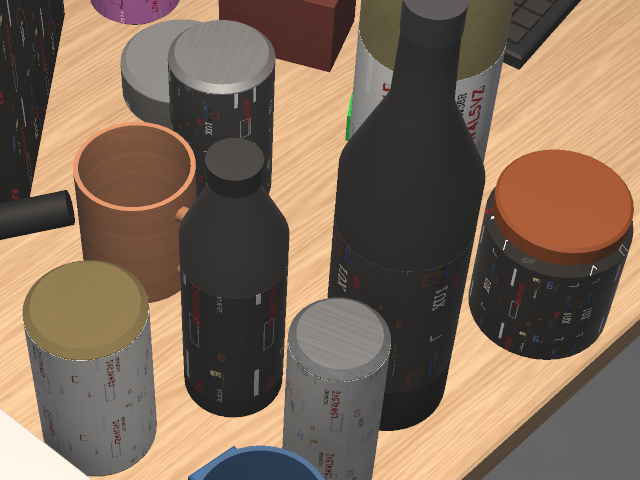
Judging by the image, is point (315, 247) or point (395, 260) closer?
point (395, 260)

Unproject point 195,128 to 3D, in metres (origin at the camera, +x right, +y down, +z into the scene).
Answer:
(-0.077, -0.069, 0.918)

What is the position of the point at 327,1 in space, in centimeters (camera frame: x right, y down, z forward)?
(0.5, -16.6, 103.4)

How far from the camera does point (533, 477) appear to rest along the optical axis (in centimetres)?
193.6

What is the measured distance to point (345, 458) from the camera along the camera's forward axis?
31.58 inches

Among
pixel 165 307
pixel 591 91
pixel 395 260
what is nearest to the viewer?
pixel 395 260

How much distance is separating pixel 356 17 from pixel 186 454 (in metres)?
0.402

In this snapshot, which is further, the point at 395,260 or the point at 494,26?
the point at 494,26

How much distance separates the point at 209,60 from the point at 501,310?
0.764 feet

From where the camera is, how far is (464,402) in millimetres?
897

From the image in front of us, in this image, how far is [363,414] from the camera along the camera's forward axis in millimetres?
775

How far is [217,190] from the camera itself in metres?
0.755

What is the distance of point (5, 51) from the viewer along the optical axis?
2.888ft

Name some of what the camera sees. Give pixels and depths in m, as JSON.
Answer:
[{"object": "bottle", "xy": [233, 285], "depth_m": 0.786}]

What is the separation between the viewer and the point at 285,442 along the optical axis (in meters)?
0.821

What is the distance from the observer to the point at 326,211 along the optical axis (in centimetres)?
99.1

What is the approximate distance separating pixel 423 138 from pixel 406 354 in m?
0.153

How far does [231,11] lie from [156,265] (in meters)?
0.240
